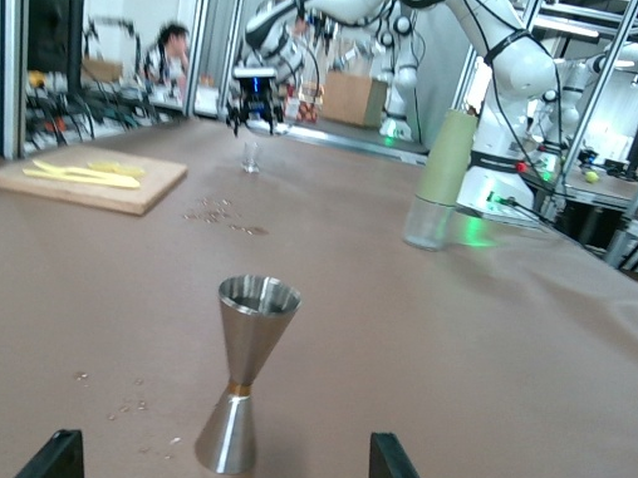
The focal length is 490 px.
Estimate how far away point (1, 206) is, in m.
0.651
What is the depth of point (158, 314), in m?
0.466
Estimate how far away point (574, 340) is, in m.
0.595
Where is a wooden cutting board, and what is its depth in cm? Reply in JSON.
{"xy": [163, 173], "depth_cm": 92.1}
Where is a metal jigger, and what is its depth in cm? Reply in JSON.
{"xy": [225, 439], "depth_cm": 30.0}
